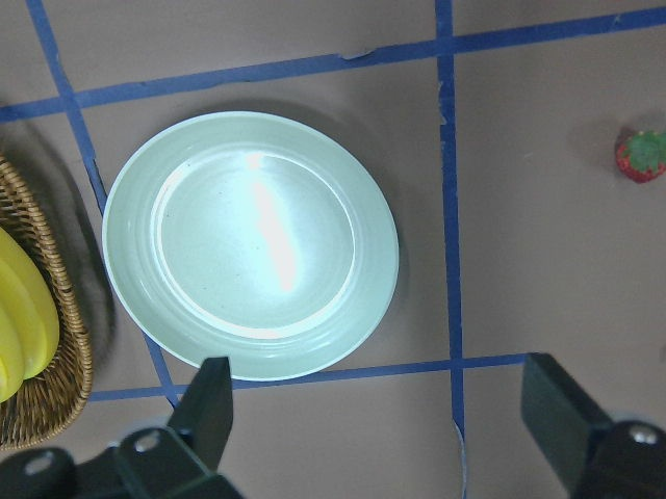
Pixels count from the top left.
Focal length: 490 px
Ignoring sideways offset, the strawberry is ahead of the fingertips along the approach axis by 15.2 centimeters.
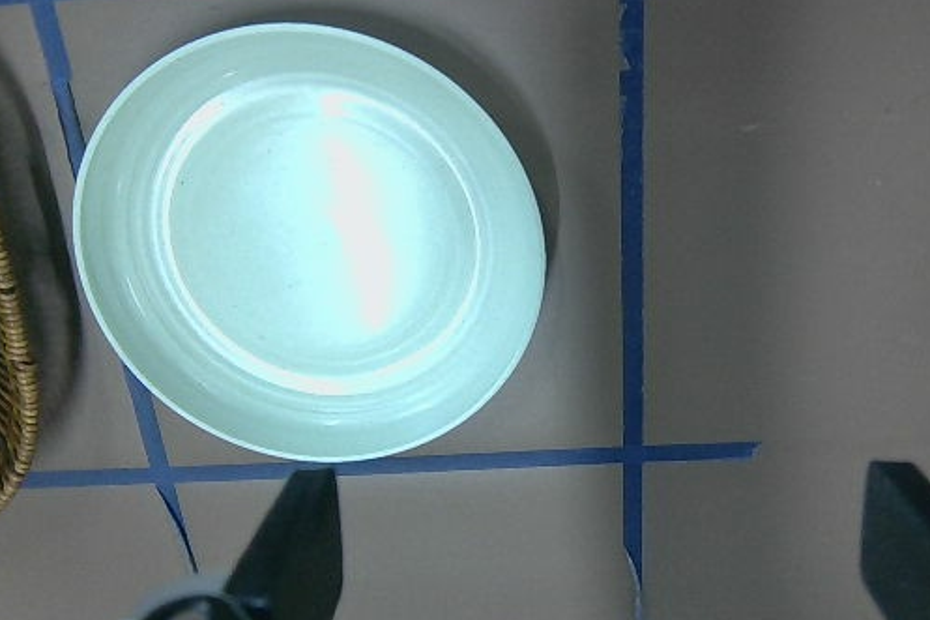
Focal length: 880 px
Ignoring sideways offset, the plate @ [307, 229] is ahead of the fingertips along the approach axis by 22.9 centimeters.
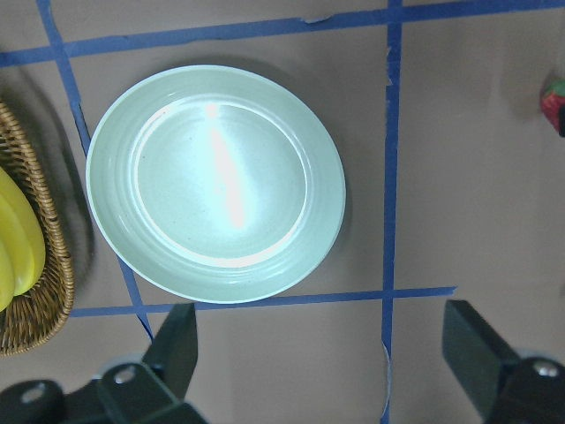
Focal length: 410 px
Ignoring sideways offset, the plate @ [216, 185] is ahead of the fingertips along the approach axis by 17.9 centimeters.
